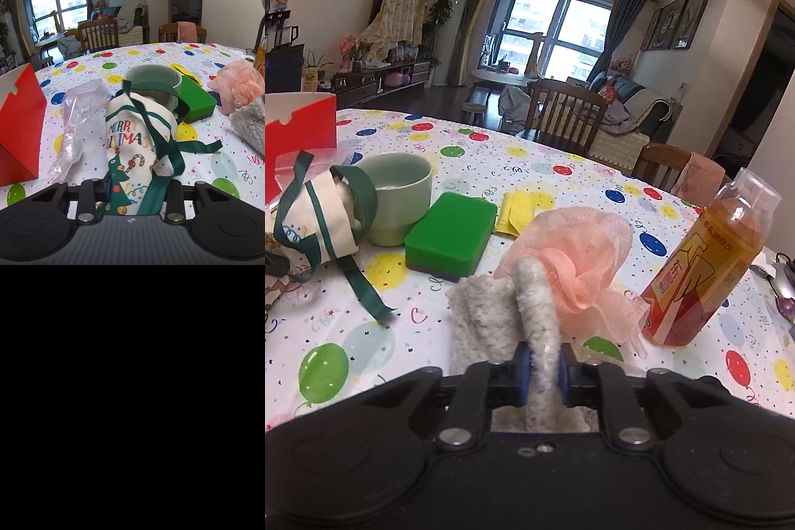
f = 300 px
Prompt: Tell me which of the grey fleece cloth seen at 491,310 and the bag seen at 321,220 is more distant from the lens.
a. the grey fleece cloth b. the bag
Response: b

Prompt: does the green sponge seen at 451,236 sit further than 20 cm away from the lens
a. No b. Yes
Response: b

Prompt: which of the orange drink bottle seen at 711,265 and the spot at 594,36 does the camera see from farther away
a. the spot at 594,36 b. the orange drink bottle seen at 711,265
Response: a

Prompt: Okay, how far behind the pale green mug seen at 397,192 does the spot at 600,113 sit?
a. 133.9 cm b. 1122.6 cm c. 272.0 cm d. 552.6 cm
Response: a

